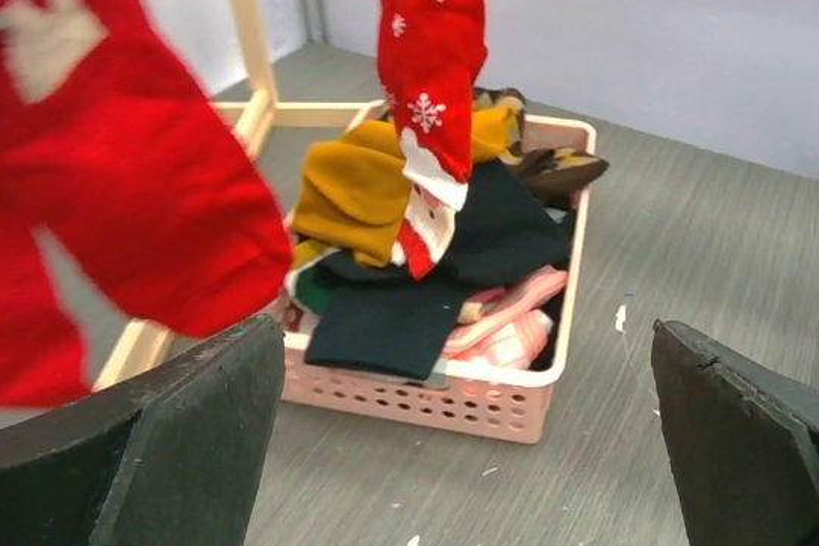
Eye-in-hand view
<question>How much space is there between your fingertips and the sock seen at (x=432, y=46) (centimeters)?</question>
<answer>21.1 centimetres</answer>
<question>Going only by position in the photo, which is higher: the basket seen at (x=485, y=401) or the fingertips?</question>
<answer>the fingertips</answer>
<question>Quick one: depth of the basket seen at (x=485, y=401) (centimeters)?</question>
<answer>39.7 centimetres</answer>
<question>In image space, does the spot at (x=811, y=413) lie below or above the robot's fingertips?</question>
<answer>below</answer>
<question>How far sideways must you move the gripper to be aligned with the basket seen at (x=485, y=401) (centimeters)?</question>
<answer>right 0.7 centimetres</answer>
